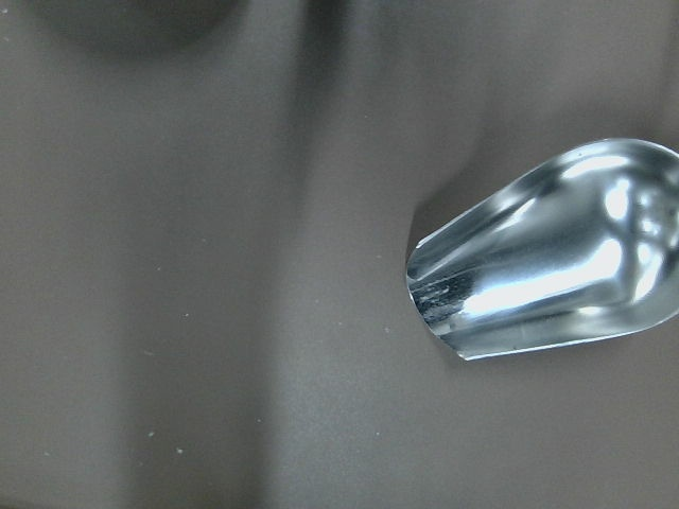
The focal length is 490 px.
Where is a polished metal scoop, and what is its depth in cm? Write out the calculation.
Position in the image: (562, 260)
Opposite edges: (534, 168), (563, 345)
Span in pixels = sqrt((563 - 534)^2 + (345 - 168)^2) = 179 px
Real span: about 9.5 cm
Distance from the camera = focal length * real span / span in pixels = 490 * 9.5 / 179 = 26.0 cm
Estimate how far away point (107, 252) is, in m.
0.28
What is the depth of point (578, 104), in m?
0.27
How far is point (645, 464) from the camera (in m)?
0.29
